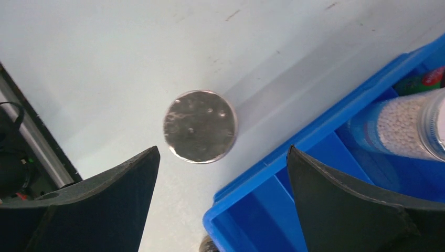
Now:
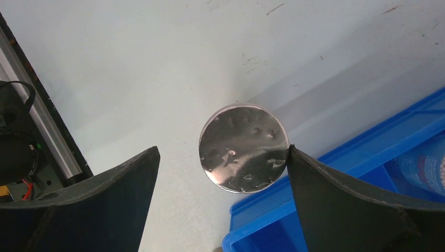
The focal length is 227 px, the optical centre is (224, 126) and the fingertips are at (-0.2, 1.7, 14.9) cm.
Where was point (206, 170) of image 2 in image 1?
[169, 146]
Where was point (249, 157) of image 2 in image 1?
[204, 132]
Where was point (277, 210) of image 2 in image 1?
[248, 183]
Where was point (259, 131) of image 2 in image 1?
[213, 112]
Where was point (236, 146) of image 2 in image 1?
[194, 124]
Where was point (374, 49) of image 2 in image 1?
[323, 40]
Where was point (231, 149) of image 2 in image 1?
[190, 127]
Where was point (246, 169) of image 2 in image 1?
[202, 141]
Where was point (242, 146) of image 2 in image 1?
[199, 124]
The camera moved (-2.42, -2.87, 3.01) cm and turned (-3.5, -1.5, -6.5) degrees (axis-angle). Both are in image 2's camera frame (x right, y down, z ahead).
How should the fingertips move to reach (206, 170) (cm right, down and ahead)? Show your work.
In image 1: (169, 146)
Lens distortion: small
Without the rotation = (169, 146) rotated by (3.5, 1.5, 6.5) degrees = (174, 126)
Disparity in y = 126 − 170 = -44 px
Pixels from centre = 126 − 126 = 0 px
Depth = (focal length × move down − pixels from centre × move ahead) ÷ disparity = (227 × (-2.87) − 0 × 3.01) ÷ (-44) = (-651.49 − 0) ÷ (-44) = -651.49 ÷ (-44) = 14.8 cm
Right of the camera = (x − centre x) × depth ÷ focal length = (206 − 224) × 14.8 ÷ 227 = -1.2 cm
Down from the camera = (y − centre y) × depth ÷ focal length = (170 − 126) × 14.8 ÷ 227 = 2.9 cm
From the fingertips = (right, down, depth) − fingertips = (-1.2, 2.9, 14.8) − (-0.2, 1.7, 14.9) = (-1.0, 1.2, -0.1) cm
Would the fingertips close on that exact spot? yes
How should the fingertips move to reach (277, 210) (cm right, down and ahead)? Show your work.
In image 1: (248, 183)
Lens distortion: small
Without the rotation = (248, 183) rotated by (3.5, 1.5, 6.5) degrees = (248, 171)
Disparity in y = 171 − 210 = -39 px
Pixels from centre = 171 − 126 = 45 px
Depth = (focal length × move down − pixels from centre × move ahead) ÷ disparity = (227 × (-2.87) − 45 × 3.01) ÷ (-39) = (-651.49 − 135.45) ÷ (-39) = -786.94 ÷ (-39) = 20.2 cm
Right of the camera = (x − centre x) × depth ÷ focal length = (277 − 224) × 20.2 ÷ 227 = 4.7 cm
Down from the camera = (y − centre y) × depth ÷ focal length = (210 − 126) × 20.2 ÷ 227 = 7.5 cm
From the fingertips = (right, down, depth) − fingertips = (4.7, 7.5, 20.2) − (-0.2, 1.7, 14.9) = (4.9, 5.8, 5.3) cm
Would the fingertips close on that exact spot? no
